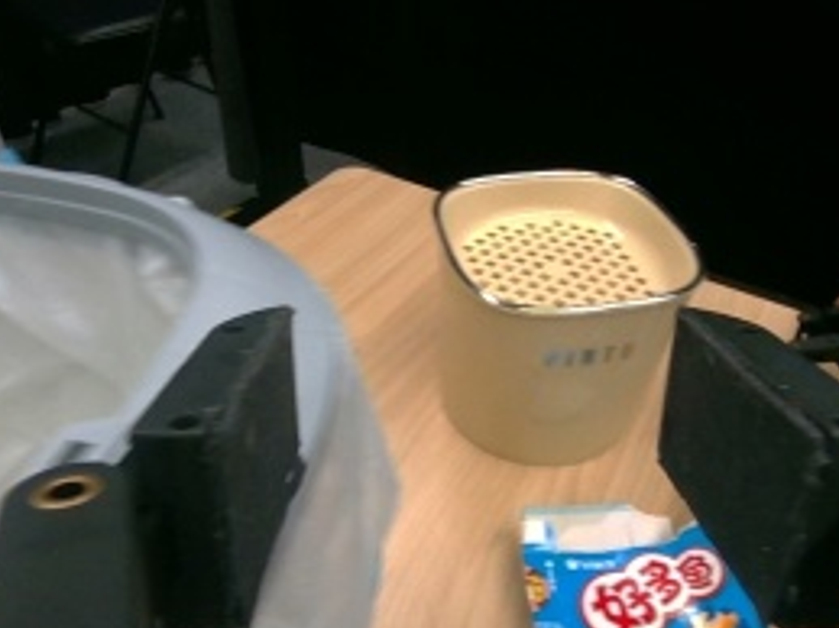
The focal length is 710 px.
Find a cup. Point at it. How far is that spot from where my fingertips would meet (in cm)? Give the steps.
Where the fingertips would meet: at (497, 391), depth: about 11.2 cm
Cup: at (568, 273), depth: about 42.1 cm
Forward = object depth - fingertip depth = 42.1 - 11.2 = 30.9 cm
Right of the fingertips: about 7.0 cm
Down from the fingertips: about -6.5 cm
Distance = sqrt(forward^2 + right^2 + down^2) = sqrt(30.9^2 + 7.0^2 + (-6.5)^2) = 32.3 cm
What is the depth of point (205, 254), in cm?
16.4
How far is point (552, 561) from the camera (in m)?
0.37
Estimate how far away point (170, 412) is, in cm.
8.1
